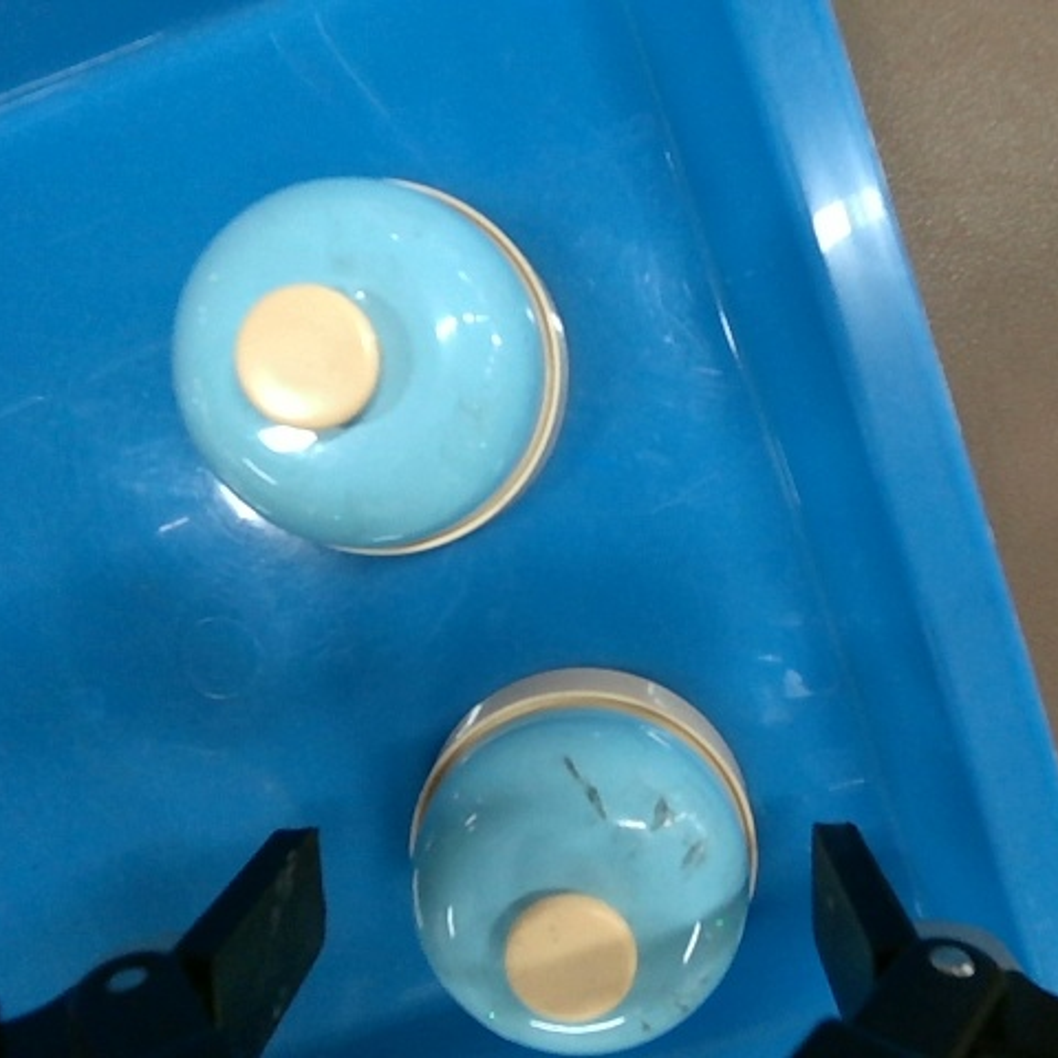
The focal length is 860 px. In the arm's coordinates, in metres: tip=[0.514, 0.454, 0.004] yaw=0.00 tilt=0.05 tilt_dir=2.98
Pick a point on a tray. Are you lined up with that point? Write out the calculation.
Tray: pixel (159, 682)
Going straight down, the gripper lands at: (565, 842)
Offset right in the image ~ -0.082 m
Offset up in the image ~ 0.030 m
Image right, in the arm's axes = (cos(yaw), sin(yaw)) = (cos(0.00), sin(0.00)) = (1.000, 0.000)
Image up, in the arm's axes = (-sin(yaw), cos(yaw)) = (0.000, 1.000)
Move = offset right * image right + offset up * image up = -0.082 * (1.000, 0.000) + 0.030 * (0.000, 1.000) = (-0.082, 0.030) m
Goal = tip + move = (0.514, 0.454) + (-0.082, 0.030) = (0.432, 0.484) m
Length of the move = sqrt((-0.082)**2 + 0.030**2) = 0.087 m
Lined up (within 0.02 m)? 0.087 >= 0.02, so no
